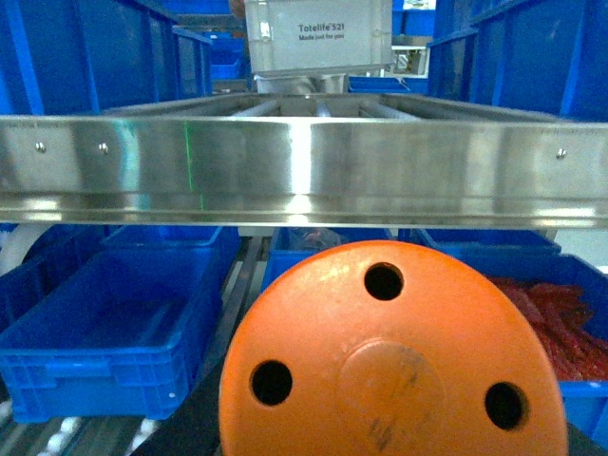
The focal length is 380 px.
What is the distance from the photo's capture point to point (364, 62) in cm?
101.7

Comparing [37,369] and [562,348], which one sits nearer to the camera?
[37,369]

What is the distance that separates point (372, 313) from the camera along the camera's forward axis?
0.073 m

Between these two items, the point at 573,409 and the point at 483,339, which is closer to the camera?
the point at 483,339

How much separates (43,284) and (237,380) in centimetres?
117.2

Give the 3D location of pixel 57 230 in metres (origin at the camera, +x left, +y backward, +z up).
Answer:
(0.736, -1.107, 0.018)

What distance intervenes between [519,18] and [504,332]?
0.650 meters

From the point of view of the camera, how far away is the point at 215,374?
80 mm

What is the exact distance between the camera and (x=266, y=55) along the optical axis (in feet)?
3.295

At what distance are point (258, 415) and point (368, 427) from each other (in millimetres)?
20

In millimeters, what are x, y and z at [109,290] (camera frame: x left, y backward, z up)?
(546, -1036, -146)

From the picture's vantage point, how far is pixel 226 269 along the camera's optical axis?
1197mm

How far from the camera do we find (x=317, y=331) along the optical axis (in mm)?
73

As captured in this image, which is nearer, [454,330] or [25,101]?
[454,330]

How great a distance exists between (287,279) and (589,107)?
19.29 inches

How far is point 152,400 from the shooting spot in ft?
2.228

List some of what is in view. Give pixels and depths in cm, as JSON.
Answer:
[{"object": "orange cap", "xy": [389, 371], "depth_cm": 6.9}]

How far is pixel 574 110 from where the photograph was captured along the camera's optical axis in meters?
0.443
